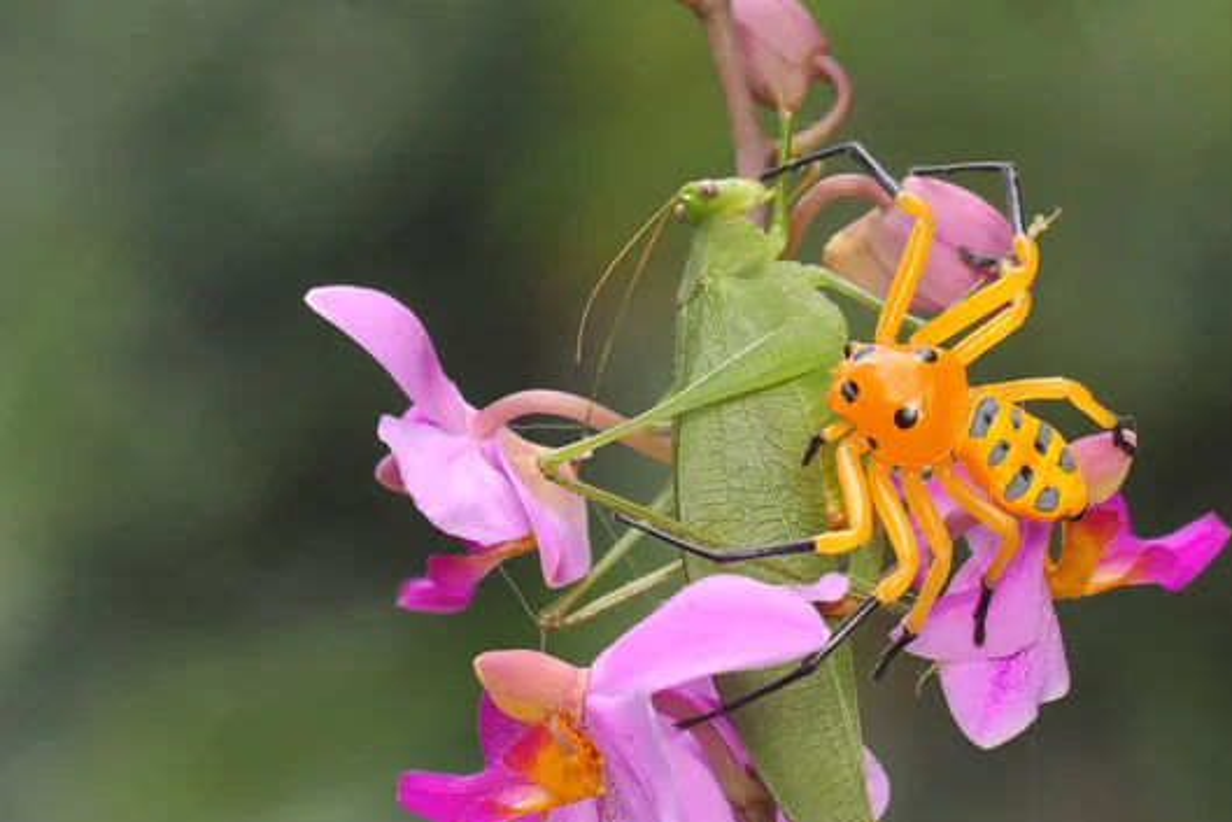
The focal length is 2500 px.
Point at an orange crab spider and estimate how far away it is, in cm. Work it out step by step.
Pixel: (935, 431)
Endpoints: (874, 678), (1014, 166)
Size in pixels = √((1014 - 874)² + (678 - 166)²) = 531 px
Real size ≈ 3.3 cm
Depth = focal length × real size / size in pixels = 2500 × 3.3 / 531 = 15.5 cm
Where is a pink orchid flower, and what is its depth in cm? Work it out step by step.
Pixel: (1030, 597)
Endpoints: (946, 697), (1214, 515)
Size in pixels = √((1214 - 946)² + (697 - 515)²) = 324 px
Real size ≈ 2.2 cm
Depth = focal length × real size / size in pixels = 2500 × 2.2 / 324 = 17.0 cm
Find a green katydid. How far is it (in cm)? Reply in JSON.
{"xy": [765, 487], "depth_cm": 15.9}
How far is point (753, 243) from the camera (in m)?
0.164
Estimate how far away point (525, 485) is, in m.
0.168
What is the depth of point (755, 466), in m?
0.159
